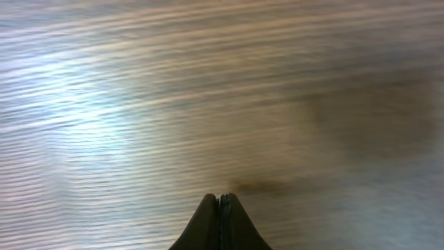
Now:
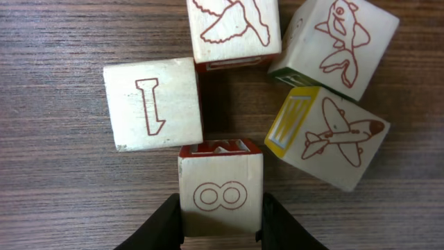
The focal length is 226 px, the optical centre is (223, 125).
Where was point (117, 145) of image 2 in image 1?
out of view
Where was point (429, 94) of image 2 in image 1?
out of view
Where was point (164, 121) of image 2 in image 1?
out of view
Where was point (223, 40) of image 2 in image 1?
out of view
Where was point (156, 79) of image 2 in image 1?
out of view
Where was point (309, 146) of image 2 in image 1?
out of view
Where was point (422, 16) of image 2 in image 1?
out of view
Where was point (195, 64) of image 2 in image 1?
out of view
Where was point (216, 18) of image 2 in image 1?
out of view
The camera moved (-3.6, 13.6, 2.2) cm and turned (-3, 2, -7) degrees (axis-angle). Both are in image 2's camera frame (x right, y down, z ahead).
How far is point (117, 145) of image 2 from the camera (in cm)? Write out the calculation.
In image 1: out of view, so can't triangulate
Depth by eye ≈ 7.6 cm
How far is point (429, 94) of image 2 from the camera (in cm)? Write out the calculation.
In image 1: out of view, so can't triangulate
Depth by eye ≈ 11.1 cm
